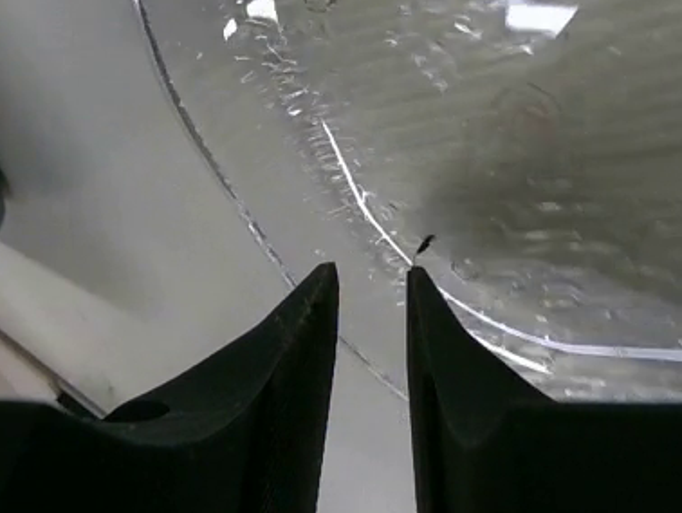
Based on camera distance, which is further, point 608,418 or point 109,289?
point 109,289

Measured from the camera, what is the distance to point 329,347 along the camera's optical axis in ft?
0.394

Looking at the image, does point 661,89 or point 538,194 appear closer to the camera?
point 661,89

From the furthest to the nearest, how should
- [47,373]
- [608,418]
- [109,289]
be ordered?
[47,373] → [109,289] → [608,418]

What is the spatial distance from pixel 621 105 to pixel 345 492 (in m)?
0.254

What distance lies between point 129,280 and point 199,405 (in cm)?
26.4

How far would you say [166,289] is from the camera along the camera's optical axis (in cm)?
30.3

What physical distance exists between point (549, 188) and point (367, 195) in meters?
0.050

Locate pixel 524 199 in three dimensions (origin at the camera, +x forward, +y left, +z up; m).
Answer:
(0.131, -0.035, 0.011)

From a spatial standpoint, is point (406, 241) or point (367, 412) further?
point (367, 412)

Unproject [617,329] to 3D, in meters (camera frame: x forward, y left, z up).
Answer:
(0.137, -0.054, -0.014)

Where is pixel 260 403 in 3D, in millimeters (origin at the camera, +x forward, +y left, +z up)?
(79, 8, -16)

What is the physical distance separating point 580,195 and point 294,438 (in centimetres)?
6.7

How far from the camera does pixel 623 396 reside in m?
0.150

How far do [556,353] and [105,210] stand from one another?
199 mm

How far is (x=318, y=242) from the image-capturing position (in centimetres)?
19.3

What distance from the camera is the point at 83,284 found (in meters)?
0.385

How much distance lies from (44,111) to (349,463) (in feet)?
0.587

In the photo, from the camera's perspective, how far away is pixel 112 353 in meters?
0.449

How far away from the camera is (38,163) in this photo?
1.006 feet

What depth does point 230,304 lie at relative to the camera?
0.874 ft

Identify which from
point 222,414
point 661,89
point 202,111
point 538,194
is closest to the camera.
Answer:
point 222,414

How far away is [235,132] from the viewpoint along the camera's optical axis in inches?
7.29
